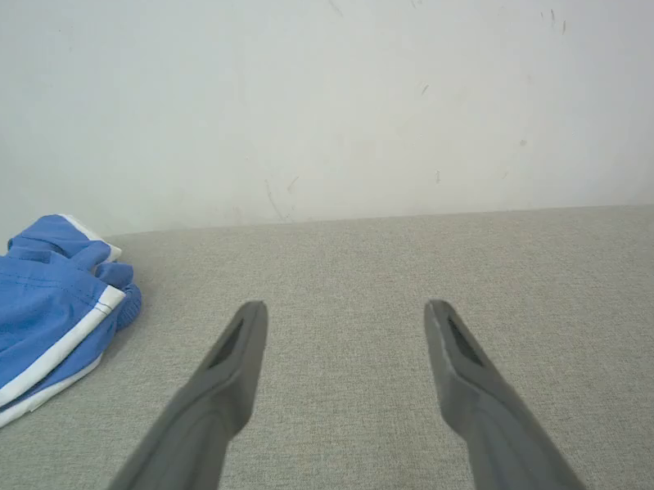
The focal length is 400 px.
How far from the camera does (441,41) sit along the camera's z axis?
51.3 cm

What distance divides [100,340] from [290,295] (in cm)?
14.5

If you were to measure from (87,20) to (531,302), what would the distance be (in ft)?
1.972

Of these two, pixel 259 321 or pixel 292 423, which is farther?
pixel 292 423

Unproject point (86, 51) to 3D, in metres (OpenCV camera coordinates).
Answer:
(-0.310, -0.249, 0.539)

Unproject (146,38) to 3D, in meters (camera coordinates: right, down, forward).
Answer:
(-0.229, -0.261, 0.528)

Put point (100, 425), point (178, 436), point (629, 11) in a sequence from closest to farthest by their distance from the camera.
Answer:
point (178, 436) < point (100, 425) < point (629, 11)

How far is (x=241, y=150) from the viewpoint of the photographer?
0.606 m

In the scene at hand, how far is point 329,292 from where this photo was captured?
1.142 feet

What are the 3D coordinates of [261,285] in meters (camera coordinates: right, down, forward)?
(-0.060, 0.038, 0.373)

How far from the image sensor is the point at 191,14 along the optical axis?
0.510 metres

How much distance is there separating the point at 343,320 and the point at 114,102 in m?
0.474

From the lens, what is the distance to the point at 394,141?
59.1 centimetres

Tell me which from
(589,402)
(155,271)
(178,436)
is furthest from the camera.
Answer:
(155,271)

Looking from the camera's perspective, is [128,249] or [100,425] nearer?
[100,425]

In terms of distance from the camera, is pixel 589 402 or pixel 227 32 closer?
pixel 589 402

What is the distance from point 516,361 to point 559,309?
71mm

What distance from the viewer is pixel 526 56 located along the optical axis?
1.697 feet

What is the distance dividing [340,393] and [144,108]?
0.501 m

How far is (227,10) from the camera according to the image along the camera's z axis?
50.6 centimetres

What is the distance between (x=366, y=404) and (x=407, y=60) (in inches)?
17.69

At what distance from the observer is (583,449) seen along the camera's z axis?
21.0cm

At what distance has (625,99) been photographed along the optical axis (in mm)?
540
